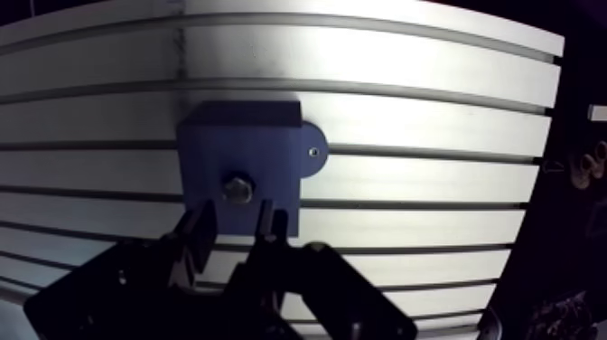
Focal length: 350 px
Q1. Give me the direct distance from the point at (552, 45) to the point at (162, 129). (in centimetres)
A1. 34.7 cm

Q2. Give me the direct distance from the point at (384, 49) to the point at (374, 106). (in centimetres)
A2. 4.5 cm

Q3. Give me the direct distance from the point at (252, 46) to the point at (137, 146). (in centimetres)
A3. 13.1 cm

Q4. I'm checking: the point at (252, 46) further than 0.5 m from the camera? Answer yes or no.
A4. No

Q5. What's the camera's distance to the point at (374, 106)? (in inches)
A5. 10.2 in

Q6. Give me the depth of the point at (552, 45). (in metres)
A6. 0.230 m

